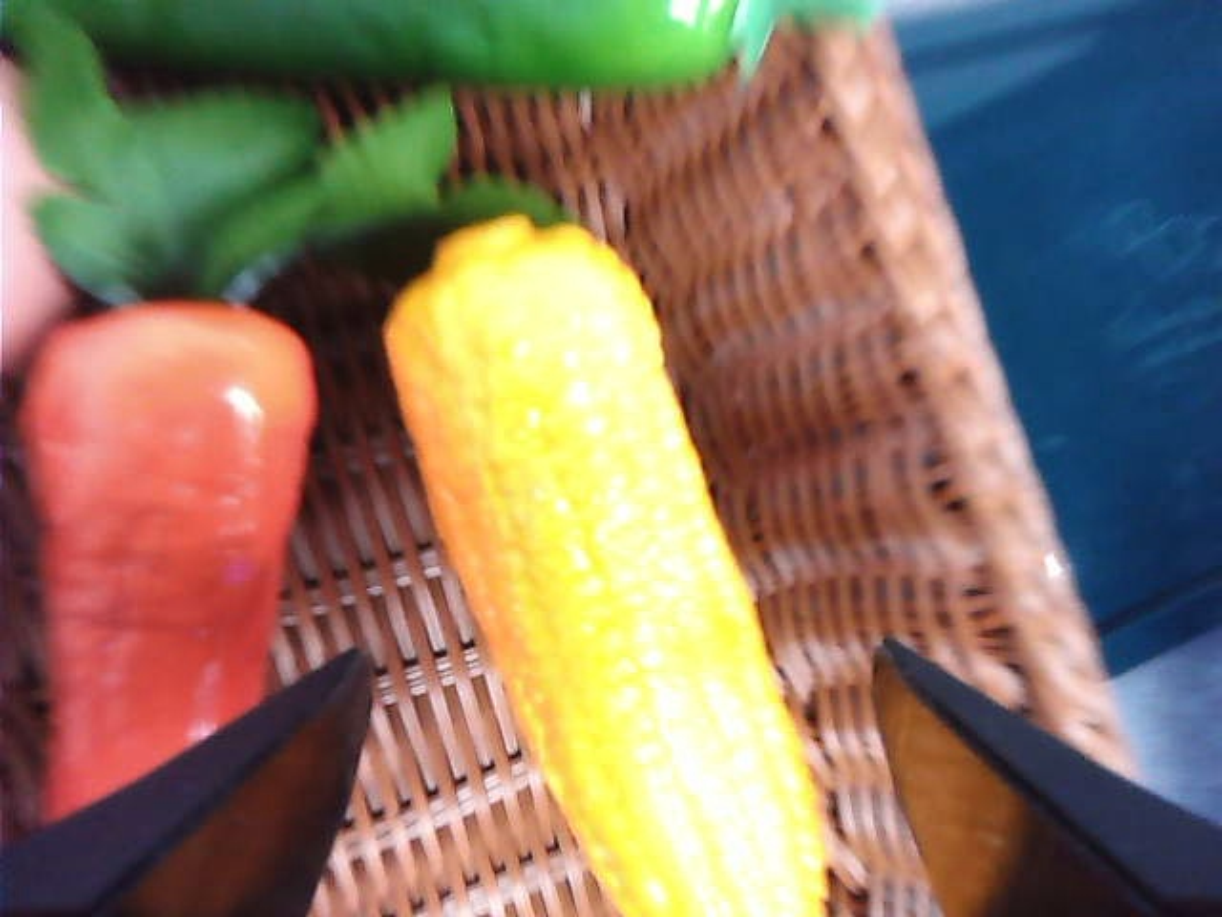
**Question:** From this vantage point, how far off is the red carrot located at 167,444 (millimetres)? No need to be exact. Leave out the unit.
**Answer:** 126

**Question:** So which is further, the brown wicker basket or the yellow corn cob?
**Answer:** brown wicker basket

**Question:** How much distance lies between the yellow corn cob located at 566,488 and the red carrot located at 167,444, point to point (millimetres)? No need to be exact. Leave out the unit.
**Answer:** 58

